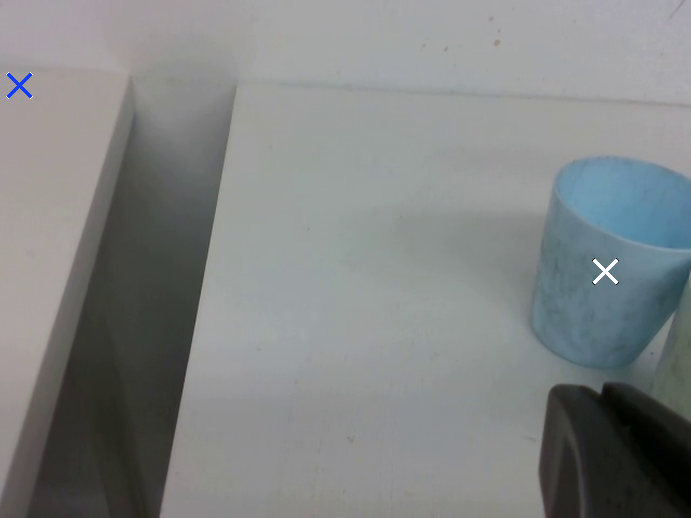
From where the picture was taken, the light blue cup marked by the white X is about 0.302 m away.
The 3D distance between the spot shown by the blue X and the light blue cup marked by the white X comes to 0.479 m.
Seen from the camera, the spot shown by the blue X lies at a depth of 0.542 m.
